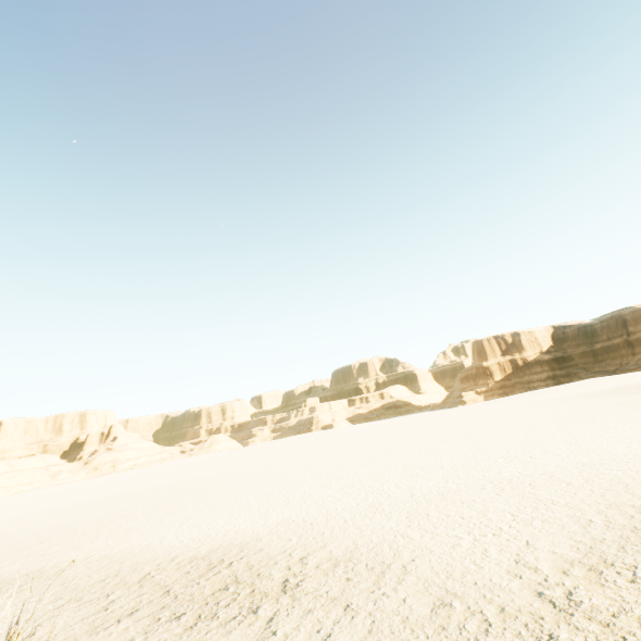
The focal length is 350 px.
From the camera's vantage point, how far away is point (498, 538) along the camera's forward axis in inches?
226

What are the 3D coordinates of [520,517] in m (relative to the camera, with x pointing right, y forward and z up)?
(3.72, 6.46, -3.67)

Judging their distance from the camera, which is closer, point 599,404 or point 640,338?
point 599,404

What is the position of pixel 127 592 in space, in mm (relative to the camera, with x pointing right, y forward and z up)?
(-3641, 6559, -5157)

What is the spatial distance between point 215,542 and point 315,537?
9.50 ft

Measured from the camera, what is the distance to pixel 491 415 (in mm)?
35025

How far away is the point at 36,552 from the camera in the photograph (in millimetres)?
11867

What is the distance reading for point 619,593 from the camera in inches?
148

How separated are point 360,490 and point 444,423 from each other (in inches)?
1143

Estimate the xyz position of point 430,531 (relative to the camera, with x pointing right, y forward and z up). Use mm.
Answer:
(2103, 6634, -4043)

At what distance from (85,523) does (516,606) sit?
1933cm

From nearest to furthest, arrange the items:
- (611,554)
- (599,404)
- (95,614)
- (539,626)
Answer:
1. (539,626)
2. (611,554)
3. (95,614)
4. (599,404)

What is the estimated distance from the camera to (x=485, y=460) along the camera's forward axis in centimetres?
1262

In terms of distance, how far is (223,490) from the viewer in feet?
60.0

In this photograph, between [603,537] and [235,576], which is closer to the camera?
[603,537]

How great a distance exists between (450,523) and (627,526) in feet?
9.12

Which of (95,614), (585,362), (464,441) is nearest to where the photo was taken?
(95,614)

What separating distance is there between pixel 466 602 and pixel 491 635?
660 mm

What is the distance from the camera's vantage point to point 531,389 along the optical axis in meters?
76.4

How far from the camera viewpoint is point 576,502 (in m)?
6.68

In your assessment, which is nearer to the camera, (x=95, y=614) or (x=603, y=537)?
(x=603, y=537)

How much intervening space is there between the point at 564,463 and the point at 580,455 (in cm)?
101

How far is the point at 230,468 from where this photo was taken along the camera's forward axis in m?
32.4
